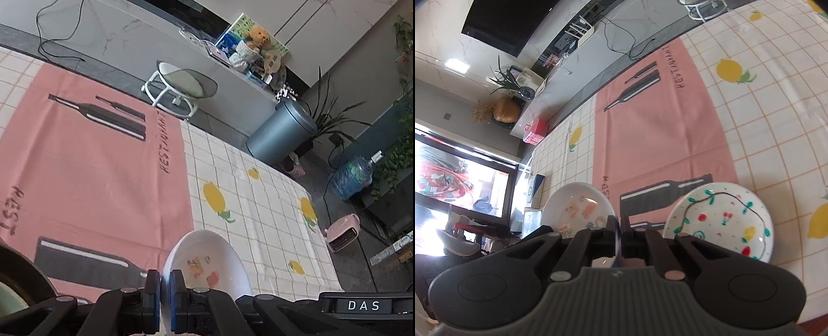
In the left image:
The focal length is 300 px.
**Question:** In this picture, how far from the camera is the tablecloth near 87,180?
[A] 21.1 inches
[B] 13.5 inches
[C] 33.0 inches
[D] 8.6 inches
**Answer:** B

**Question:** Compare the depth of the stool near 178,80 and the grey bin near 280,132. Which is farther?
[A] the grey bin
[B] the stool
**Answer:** A

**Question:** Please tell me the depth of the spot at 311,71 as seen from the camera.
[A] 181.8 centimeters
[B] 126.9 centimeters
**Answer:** A

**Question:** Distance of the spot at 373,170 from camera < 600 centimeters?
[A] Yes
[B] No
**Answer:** A

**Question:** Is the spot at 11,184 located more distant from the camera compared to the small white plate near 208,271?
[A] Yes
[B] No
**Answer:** A

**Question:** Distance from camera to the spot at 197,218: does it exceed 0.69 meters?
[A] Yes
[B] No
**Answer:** B

